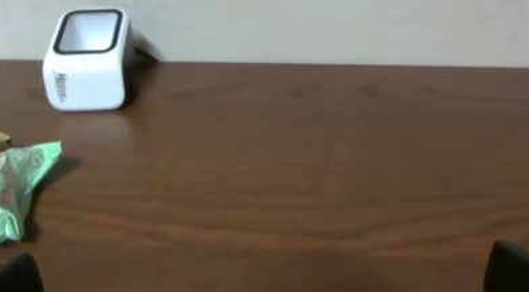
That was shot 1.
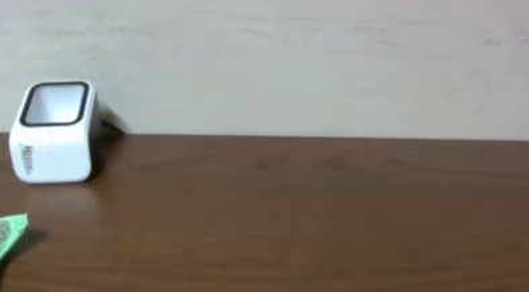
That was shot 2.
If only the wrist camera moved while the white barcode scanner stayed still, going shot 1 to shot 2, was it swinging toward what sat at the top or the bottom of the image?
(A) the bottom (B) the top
B
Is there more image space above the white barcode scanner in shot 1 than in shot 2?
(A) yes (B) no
B
